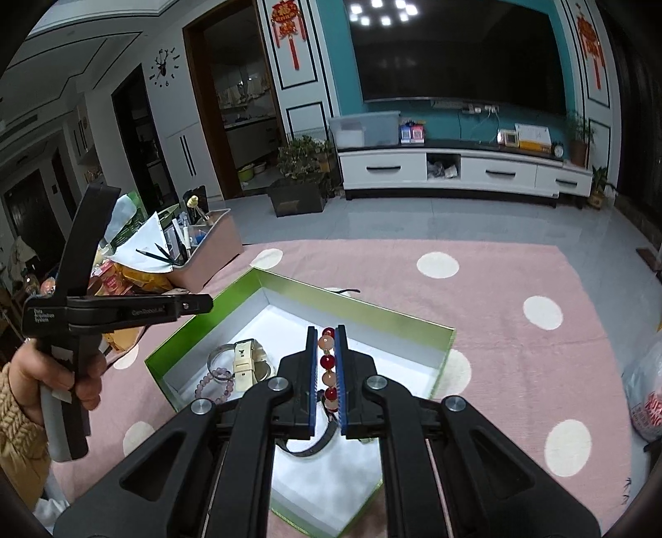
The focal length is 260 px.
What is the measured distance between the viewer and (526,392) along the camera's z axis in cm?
18.9

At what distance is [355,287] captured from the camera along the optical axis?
395 millimetres

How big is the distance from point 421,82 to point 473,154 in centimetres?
64.1

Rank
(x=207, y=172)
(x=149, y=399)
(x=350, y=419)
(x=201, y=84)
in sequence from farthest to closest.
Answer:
(x=207, y=172) > (x=201, y=84) > (x=149, y=399) > (x=350, y=419)

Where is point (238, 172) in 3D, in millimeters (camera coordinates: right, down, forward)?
(-1100, -1186, 2868)

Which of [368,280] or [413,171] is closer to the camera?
[368,280]

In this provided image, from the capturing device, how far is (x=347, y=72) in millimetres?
1499

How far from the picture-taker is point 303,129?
6.142 ft

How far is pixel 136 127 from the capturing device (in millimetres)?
2611

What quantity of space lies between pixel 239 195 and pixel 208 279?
2394 millimetres

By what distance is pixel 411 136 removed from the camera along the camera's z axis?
1.504 meters

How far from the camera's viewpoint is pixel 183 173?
251.5cm

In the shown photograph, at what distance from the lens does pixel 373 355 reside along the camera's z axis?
28.1 centimetres

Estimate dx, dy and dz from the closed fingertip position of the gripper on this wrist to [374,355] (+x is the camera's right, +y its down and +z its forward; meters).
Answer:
(0.053, 0.065, 0.152)

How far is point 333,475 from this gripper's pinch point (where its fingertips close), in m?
0.160

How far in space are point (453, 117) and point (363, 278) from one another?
180.1cm

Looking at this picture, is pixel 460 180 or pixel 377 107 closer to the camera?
pixel 460 180

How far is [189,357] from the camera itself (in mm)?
284

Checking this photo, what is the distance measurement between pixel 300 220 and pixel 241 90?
3173mm

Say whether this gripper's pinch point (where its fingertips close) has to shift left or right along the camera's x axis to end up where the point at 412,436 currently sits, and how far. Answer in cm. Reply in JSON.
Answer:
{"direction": "right", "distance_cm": 2.0}

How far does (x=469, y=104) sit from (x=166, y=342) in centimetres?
209.8

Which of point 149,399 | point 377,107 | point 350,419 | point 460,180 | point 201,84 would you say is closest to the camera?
point 350,419

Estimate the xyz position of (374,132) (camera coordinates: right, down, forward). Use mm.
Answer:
(316, -908, 1512)

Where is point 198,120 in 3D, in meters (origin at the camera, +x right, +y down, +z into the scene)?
(-1.326, -1.521, 2.051)

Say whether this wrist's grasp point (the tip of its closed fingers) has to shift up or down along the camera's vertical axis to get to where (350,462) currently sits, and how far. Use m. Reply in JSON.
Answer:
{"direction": "down", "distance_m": 0.143}

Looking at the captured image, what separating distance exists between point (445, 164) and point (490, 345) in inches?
65.59

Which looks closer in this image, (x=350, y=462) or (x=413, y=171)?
(x=350, y=462)
